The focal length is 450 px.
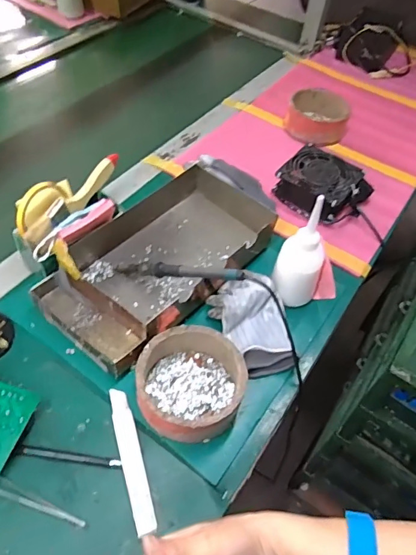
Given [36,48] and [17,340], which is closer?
[17,340]

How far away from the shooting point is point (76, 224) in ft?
1.904

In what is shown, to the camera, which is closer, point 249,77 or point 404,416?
point 404,416

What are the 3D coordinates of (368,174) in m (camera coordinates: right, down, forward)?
(0.298, -0.191, 0.824)

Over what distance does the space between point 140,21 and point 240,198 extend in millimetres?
792

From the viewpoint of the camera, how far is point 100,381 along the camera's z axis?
0.543 metres

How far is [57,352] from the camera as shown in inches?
22.12

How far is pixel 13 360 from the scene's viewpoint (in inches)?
21.66

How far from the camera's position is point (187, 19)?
3.969 ft

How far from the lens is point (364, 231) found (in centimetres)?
74.6

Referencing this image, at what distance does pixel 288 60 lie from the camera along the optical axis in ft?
3.501

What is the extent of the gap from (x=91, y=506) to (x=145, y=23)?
46.47 inches

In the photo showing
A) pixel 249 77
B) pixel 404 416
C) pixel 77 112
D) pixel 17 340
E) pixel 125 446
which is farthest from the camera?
pixel 249 77

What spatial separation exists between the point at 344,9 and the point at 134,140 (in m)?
0.689

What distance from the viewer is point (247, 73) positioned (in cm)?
104.9

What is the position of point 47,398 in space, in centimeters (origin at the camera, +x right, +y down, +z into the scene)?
(-19.2, 14.4, 53.2)

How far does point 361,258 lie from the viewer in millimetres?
718

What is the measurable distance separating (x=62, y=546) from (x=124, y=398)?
157 millimetres

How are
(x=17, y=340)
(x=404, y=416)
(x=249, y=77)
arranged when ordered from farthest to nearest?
(x=249, y=77) > (x=404, y=416) > (x=17, y=340)

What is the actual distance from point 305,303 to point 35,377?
373 mm

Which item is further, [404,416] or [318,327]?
[404,416]

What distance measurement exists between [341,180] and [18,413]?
0.600 meters

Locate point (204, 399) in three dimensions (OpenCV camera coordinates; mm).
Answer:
(-4, 145, 528)
